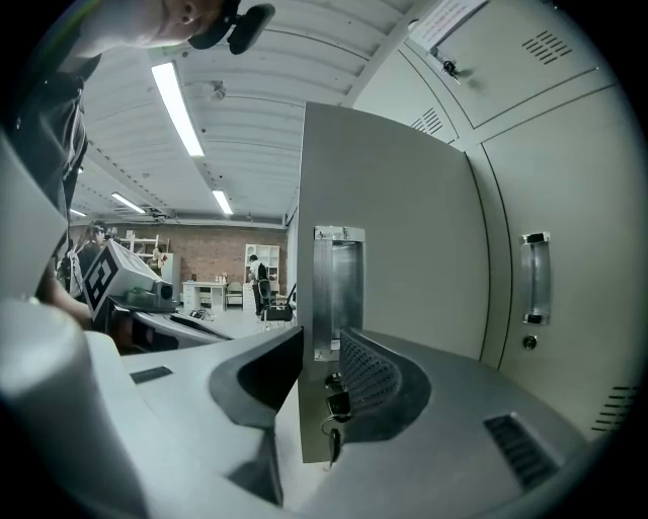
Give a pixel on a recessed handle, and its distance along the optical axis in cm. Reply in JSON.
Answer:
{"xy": [336, 285], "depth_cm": 11.7}

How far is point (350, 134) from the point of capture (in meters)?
0.130

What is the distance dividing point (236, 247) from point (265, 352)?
4830 mm

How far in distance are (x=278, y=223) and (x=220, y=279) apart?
2433 mm

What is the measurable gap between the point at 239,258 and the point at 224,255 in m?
0.467

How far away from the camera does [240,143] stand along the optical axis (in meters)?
1.720

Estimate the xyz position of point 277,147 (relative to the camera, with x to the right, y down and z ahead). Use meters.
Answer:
(-0.633, -1.541, 1.917)

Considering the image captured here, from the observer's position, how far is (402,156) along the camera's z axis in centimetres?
13.2

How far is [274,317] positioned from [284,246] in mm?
2686

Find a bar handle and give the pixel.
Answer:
(535, 279)

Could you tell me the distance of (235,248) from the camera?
164.50 inches

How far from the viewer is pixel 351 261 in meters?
0.119

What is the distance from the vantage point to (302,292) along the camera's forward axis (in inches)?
4.47

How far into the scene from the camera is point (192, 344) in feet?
0.294

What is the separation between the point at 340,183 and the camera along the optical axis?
12.6cm

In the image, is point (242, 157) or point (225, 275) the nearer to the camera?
point (242, 157)

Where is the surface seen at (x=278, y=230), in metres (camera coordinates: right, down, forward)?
(-1.331, -0.715, 4.648)

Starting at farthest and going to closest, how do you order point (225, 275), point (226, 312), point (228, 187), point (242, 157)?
point (225, 275)
point (226, 312)
point (228, 187)
point (242, 157)

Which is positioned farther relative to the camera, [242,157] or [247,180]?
[247,180]
